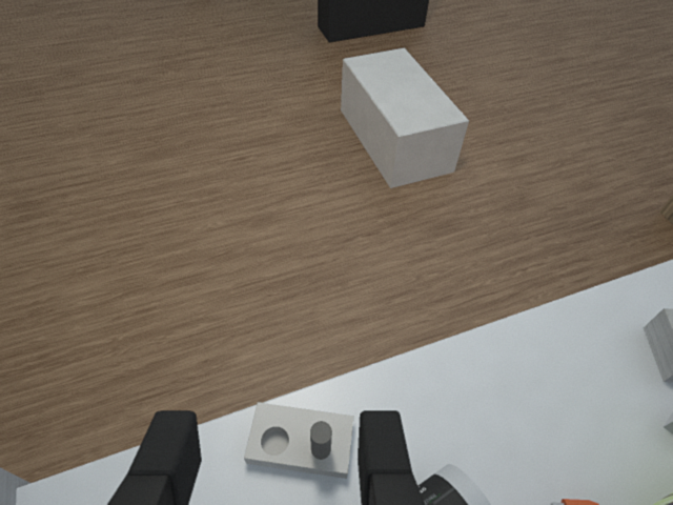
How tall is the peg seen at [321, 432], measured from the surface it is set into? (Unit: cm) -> 4.6cm
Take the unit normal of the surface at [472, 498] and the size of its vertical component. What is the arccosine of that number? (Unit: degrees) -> 4 deg
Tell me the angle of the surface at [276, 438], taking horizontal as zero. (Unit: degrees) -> 1 deg
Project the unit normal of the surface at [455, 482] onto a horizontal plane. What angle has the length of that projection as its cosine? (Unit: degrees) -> 58 deg
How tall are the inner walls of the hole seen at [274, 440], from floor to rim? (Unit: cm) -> 1.3cm
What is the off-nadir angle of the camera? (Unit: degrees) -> 38 deg
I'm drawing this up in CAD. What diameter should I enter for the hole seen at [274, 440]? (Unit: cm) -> 2.6cm
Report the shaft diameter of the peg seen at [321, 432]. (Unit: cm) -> 1.8cm
